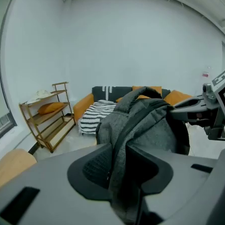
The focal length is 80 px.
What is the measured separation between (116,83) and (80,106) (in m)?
0.89

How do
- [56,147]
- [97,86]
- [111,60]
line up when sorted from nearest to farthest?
[56,147], [111,60], [97,86]

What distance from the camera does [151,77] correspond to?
1400mm

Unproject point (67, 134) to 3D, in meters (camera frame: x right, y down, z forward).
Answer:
(-0.928, 0.463, 1.458)

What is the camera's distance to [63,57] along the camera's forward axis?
1.35 m

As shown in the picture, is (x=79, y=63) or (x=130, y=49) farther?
(x=79, y=63)

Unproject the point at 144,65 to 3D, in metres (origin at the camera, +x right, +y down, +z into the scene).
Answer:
(0.650, -0.975, 1.310)

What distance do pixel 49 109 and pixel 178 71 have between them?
2.67 metres

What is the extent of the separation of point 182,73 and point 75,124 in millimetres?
2812

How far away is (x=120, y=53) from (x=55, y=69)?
4.711 feet

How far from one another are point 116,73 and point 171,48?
4.551 feet

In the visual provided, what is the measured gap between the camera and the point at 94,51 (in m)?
1.28

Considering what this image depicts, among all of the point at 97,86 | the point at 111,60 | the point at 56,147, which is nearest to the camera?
the point at 56,147

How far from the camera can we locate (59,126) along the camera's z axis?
1559 millimetres

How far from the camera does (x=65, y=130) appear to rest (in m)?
1.44

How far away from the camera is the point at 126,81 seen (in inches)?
59.64

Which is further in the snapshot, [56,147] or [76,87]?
[76,87]

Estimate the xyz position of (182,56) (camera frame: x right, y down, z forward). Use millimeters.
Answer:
(1569, -1276, 1042)

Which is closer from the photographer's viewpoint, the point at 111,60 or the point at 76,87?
the point at 111,60

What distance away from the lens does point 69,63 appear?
1420 mm

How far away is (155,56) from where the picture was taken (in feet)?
3.91

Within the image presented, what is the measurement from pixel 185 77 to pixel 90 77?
223.1 cm

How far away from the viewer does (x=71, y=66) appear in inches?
57.41
